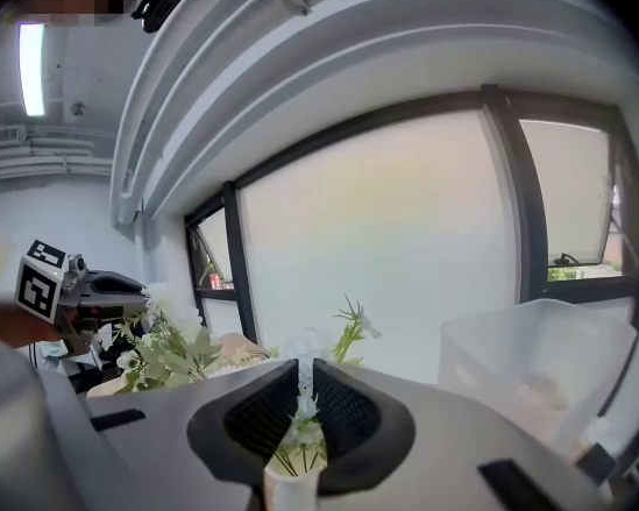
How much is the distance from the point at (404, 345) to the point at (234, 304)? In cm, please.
~131.6 centimeters
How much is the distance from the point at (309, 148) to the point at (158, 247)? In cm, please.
~192.2 centimeters
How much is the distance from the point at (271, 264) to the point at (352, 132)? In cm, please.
~89.9 centimeters
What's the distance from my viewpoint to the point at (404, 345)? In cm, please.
~76.3 centimeters
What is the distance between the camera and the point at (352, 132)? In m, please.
~0.777 meters
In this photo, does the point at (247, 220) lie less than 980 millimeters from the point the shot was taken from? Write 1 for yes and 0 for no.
0
